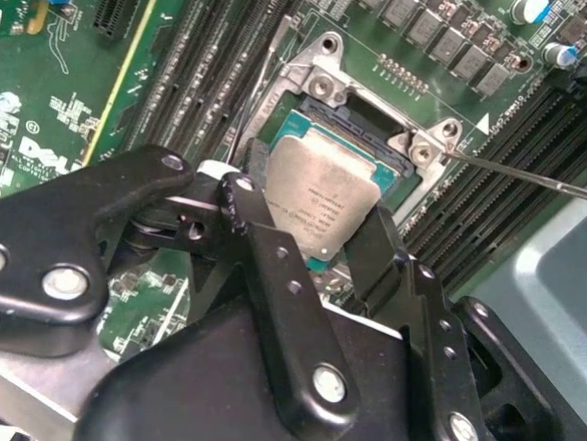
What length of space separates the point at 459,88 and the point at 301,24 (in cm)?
6.3

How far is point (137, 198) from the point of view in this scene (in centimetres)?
8.6

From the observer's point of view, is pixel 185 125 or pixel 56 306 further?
pixel 185 125

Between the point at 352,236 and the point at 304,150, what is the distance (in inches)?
1.55

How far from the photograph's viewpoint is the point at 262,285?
0.08 metres

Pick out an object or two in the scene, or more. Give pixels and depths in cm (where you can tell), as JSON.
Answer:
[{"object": "thin wire lever", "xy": [531, 176]}, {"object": "socket", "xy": [356, 131], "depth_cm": 15.2}]

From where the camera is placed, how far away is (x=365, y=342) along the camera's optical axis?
84mm

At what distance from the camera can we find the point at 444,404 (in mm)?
70

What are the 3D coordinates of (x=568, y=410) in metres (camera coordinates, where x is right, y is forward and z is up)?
(0.062, 0.091, -0.043)

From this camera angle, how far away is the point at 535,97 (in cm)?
14.7

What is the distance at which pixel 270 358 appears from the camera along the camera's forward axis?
6.6 centimetres

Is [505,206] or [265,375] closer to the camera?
[265,375]

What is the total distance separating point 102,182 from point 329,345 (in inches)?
2.24

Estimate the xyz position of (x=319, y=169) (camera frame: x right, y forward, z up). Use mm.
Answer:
(9, 139, 18)

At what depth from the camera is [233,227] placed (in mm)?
96

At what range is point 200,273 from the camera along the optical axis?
0.11m

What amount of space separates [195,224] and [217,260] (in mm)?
12

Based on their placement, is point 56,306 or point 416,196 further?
point 416,196
